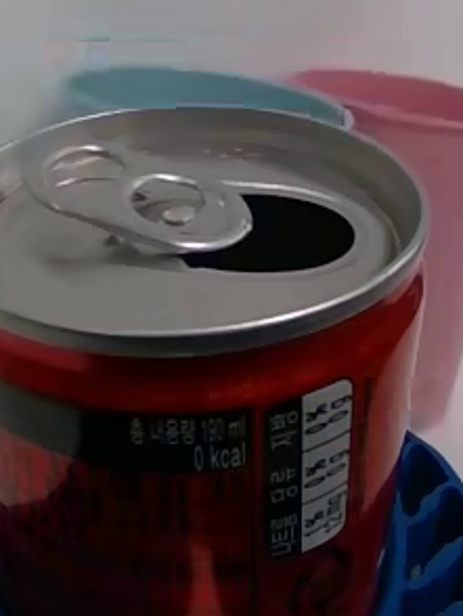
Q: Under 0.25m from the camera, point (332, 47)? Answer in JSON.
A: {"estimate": false}
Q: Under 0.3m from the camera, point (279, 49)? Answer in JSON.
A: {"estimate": false}
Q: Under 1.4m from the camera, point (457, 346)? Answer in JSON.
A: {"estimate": true}
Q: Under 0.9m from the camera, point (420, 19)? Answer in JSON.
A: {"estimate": true}
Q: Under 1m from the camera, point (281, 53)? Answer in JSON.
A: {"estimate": true}
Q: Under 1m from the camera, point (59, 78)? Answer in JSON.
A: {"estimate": true}
